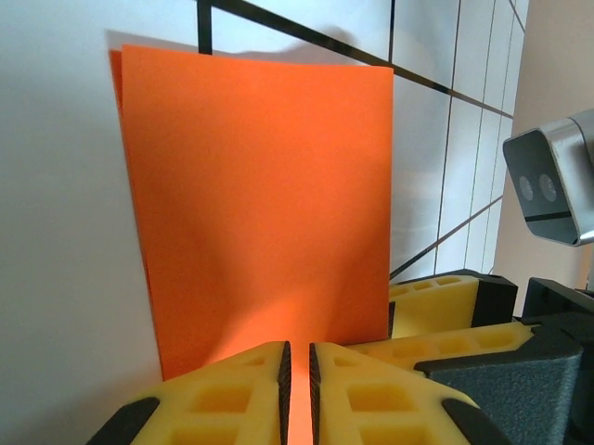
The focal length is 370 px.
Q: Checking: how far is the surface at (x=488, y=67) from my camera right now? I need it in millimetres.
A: Approximately 313mm.
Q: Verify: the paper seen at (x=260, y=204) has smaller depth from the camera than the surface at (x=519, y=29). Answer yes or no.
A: Yes.
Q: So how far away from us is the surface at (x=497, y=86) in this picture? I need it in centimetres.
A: Approximately 35.5cm.
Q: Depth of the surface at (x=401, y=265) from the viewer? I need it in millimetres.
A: Approximately 204mm.
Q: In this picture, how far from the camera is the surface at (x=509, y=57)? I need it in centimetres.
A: Approximately 38.3cm.
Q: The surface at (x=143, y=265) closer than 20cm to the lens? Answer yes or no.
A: Yes.
